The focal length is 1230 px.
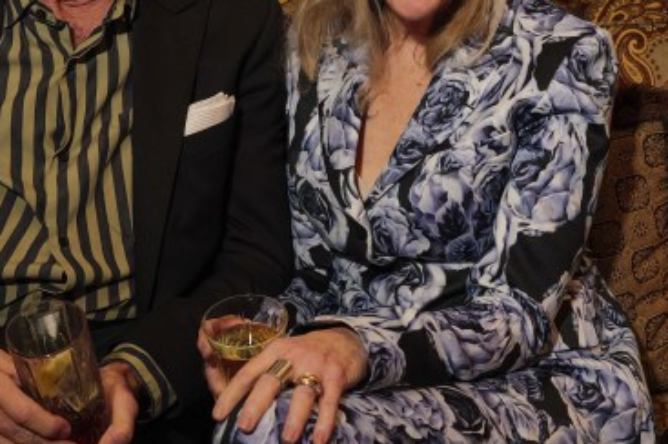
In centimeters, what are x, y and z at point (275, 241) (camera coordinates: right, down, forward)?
(-9, 3, 184)

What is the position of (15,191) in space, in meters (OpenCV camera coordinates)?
(-0.45, -0.04, 1.73)

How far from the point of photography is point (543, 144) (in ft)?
5.44

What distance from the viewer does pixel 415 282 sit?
1747mm

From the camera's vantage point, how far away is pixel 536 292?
5.36ft

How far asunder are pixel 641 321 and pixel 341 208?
0.56 meters

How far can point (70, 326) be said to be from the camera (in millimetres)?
1424

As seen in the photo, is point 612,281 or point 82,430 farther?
point 612,281

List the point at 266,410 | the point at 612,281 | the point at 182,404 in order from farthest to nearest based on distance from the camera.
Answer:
1. the point at 612,281
2. the point at 182,404
3. the point at 266,410

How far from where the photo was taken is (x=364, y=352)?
1.51m

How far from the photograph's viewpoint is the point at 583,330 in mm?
1783

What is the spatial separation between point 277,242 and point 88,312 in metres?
0.30

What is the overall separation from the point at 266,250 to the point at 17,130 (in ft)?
1.33

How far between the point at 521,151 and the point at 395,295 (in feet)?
0.89

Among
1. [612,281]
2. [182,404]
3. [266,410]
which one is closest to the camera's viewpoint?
[266,410]

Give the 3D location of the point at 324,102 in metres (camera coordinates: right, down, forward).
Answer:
(-0.01, -0.18, 1.81)

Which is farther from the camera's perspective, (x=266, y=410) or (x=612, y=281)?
(x=612, y=281)

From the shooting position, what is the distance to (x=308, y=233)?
1856 mm

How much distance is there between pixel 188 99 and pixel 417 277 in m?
0.42

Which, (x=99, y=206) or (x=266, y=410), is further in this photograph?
(x=99, y=206)

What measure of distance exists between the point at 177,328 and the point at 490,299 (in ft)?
1.40

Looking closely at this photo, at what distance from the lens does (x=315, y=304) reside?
1.89m

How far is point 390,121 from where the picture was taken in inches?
71.1
